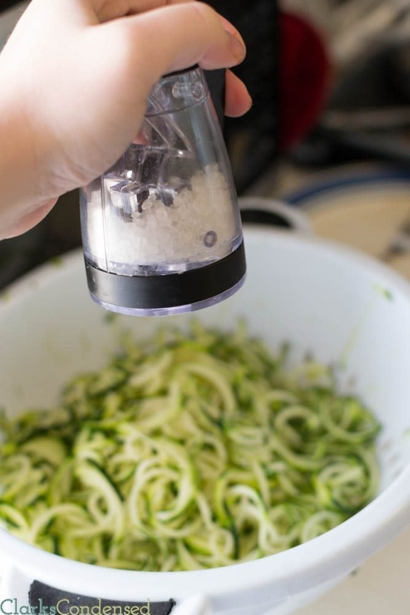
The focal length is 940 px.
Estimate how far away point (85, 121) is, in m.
0.317
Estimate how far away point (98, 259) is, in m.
0.366
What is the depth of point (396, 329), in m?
0.517
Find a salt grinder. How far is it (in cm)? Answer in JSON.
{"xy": [165, 210], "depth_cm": 35.2}
